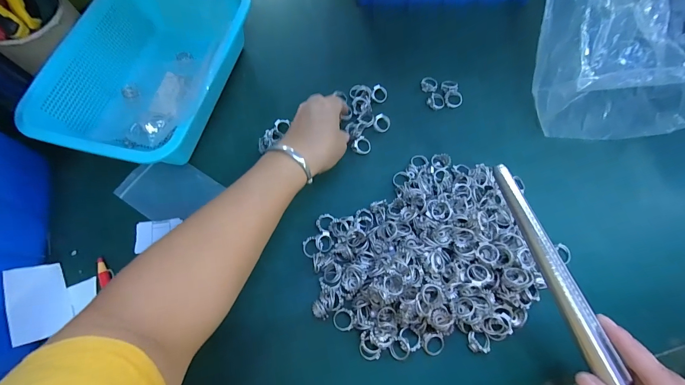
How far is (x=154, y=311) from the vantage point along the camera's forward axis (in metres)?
0.197

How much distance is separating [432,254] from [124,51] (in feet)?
1.543

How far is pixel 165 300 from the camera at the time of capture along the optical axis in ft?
0.665

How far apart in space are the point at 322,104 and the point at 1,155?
337mm

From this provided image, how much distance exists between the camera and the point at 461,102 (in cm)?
40.6

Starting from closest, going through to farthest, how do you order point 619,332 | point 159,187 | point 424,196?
1. point 619,332
2. point 424,196
3. point 159,187

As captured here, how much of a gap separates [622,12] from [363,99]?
31.6cm

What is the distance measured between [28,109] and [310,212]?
323mm

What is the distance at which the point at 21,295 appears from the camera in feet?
0.969

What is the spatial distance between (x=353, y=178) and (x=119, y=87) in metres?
0.336

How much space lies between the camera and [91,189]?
36.4 cm

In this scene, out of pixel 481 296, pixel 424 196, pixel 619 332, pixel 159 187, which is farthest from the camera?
pixel 159 187

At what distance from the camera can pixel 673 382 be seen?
0.198m

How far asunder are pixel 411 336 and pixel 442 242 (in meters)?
0.102

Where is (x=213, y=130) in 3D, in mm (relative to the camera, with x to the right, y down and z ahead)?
(-169, -81, 391)

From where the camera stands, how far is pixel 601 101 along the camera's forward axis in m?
0.410

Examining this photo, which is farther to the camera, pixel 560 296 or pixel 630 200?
pixel 630 200

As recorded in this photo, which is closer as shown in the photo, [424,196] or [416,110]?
[424,196]

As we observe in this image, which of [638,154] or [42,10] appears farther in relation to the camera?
[638,154]

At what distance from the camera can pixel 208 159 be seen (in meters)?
0.381

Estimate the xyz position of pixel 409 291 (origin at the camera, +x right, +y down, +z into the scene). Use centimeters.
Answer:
(6.7, 10.0, 29.9)

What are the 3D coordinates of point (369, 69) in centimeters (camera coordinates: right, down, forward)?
(4.0, -17.8, 43.2)

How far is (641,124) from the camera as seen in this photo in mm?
379
